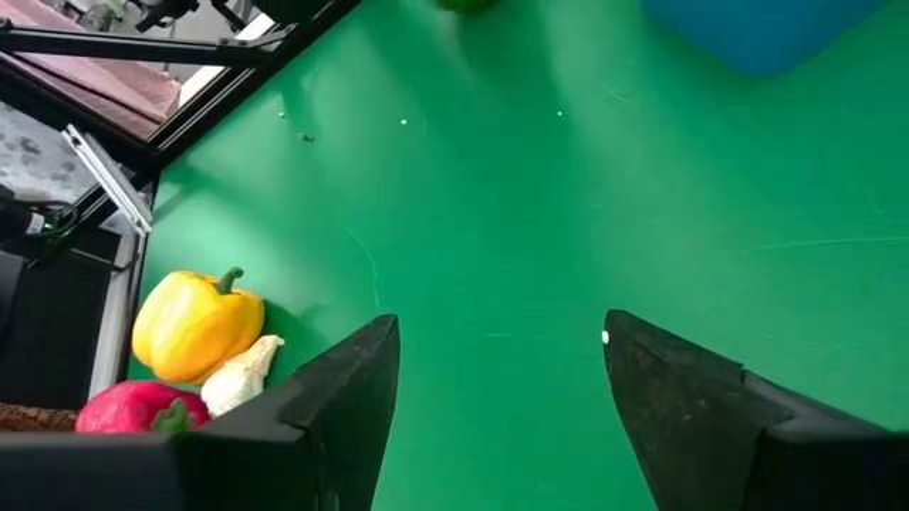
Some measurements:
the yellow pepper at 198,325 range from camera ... 0.318 m
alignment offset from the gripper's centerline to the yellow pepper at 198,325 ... 0.188 m to the left, 0.104 m down
